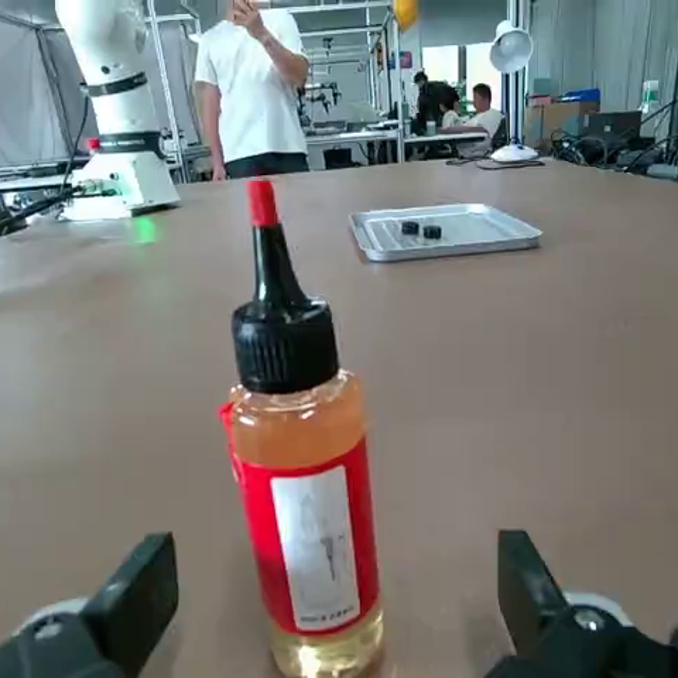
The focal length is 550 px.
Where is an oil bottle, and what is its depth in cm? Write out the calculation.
Pixel: (304, 523)
Opposite edges: (229, 435), (363, 422)
Size in the image = √((363 - 229)² + (435 - 422)²) = 135 px
Physical size ≈ 3.1 cm
Depth = focal length · physical size / size in the image = 550 · 3.1 / 135 = 12.6 cm
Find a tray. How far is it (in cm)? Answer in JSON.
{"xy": [483, 240], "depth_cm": 56.6}
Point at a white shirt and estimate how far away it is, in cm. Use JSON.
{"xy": [249, 85], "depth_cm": 227.3}
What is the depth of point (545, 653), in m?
0.085
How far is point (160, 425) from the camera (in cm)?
28.3
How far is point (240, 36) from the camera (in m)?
2.244
